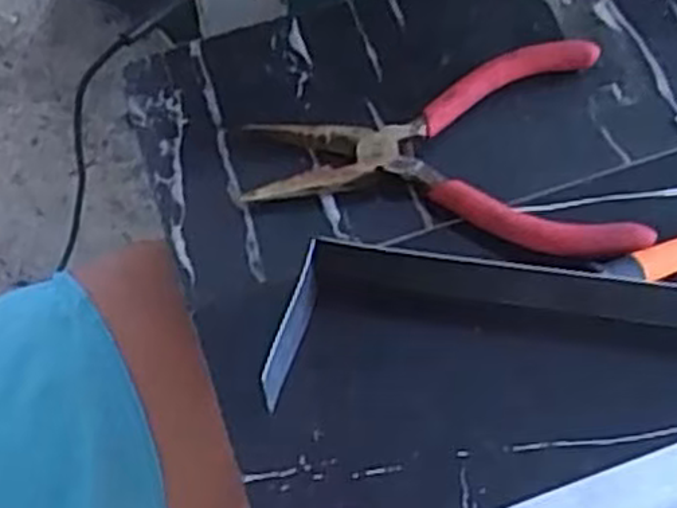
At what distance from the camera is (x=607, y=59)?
15.58 inches

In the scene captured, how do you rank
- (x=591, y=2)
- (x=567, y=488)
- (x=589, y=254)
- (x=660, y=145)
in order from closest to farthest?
(x=567, y=488)
(x=589, y=254)
(x=660, y=145)
(x=591, y=2)

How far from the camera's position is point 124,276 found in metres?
0.44

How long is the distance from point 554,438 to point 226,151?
169mm

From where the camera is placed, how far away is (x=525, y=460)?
0.31 metres

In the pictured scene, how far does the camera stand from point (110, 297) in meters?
0.43

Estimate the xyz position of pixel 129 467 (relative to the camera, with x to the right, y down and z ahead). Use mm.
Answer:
(-81, 83, 376)

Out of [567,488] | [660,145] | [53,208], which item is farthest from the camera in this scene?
[53,208]

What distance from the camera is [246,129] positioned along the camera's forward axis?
0.39 metres

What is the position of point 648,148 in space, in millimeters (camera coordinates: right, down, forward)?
(122, -42, 376)

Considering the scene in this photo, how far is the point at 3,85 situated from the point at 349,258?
0.99m

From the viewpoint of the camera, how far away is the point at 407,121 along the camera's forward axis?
37.4cm

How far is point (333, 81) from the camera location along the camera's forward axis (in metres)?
0.40

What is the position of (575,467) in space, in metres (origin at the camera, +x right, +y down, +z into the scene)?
(0.076, 0.069, 0.308)

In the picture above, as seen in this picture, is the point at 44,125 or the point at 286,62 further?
the point at 44,125

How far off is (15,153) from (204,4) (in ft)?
2.21

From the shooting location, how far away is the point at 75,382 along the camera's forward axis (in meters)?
0.39

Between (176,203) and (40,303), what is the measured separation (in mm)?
95

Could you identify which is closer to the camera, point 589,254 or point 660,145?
point 589,254

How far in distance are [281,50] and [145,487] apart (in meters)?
0.19

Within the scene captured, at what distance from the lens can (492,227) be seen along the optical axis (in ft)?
1.15

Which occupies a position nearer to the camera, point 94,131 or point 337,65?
point 337,65
